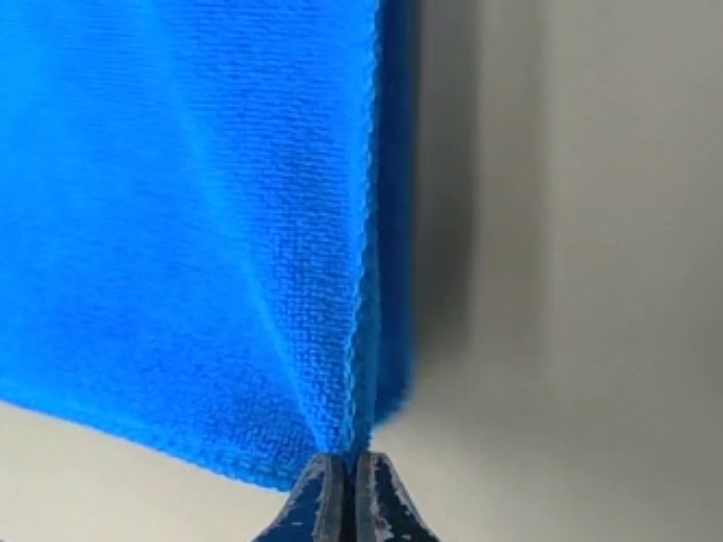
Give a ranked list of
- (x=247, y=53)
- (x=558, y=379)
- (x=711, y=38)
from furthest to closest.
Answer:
(x=247, y=53) > (x=558, y=379) > (x=711, y=38)

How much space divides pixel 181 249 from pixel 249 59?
0.047m

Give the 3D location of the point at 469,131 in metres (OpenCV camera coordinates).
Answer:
(0.019, -0.024, 0.154)

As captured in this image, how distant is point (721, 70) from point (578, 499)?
77 mm

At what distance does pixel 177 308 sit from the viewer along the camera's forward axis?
200mm

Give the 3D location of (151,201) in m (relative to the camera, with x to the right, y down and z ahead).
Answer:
(-0.049, -0.016, 0.202)

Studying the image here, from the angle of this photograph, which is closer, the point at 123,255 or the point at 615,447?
the point at 615,447

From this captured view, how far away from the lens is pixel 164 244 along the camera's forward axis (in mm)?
201

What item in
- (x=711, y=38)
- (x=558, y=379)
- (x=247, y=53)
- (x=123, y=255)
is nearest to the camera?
(x=711, y=38)

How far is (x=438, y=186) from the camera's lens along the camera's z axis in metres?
0.159

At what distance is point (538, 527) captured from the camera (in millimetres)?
159

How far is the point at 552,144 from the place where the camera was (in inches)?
5.73

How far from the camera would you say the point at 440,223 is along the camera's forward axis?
16.0 centimetres

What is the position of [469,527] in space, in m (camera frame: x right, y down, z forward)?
(0.022, 0.052, 0.168)

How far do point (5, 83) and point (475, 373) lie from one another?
146 mm

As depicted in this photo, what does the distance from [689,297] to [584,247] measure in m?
0.019

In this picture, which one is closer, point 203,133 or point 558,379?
point 558,379

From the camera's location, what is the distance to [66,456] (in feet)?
0.808

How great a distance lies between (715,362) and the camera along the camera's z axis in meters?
0.135

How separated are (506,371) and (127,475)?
123 mm

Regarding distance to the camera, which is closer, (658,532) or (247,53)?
(658,532)

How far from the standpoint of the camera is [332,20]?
0.167m

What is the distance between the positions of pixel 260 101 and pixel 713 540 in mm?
119
